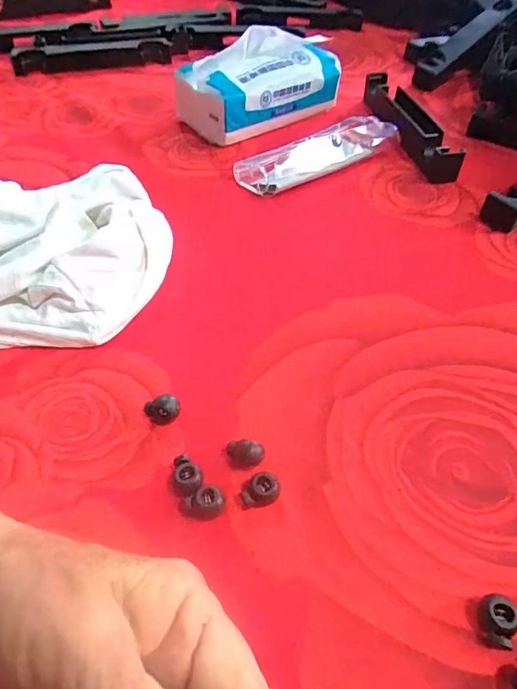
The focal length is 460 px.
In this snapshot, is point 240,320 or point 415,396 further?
point 240,320

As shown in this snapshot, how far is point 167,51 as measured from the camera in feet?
2.003

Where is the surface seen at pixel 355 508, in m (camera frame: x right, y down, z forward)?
(0.048, 0.081, 0.229)

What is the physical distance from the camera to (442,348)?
29.4 centimetres

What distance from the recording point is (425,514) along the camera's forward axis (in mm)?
228

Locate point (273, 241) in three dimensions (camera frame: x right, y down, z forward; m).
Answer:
(0.012, -0.083, 0.374)

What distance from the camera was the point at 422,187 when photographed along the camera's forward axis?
409mm

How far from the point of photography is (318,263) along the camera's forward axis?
0.350 meters

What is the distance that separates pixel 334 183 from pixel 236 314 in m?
0.179

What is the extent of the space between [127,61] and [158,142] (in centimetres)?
20.8

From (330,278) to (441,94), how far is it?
37.5 cm

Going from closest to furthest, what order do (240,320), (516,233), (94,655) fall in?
(94,655) → (240,320) → (516,233)

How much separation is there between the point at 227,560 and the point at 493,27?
63.9cm

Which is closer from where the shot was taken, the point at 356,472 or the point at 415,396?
the point at 356,472

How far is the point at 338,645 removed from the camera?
0.192m

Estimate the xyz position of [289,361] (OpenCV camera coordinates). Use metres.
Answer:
(0.019, 0.011, 0.289)

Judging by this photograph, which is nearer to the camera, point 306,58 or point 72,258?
point 72,258

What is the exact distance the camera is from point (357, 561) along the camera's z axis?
0.213 meters

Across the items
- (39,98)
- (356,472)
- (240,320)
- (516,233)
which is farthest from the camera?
(39,98)

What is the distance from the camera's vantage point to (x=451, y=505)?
0.754 feet

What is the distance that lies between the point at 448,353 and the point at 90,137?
0.413m

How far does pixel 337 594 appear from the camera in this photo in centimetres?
20.4

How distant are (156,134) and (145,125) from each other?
0.022m
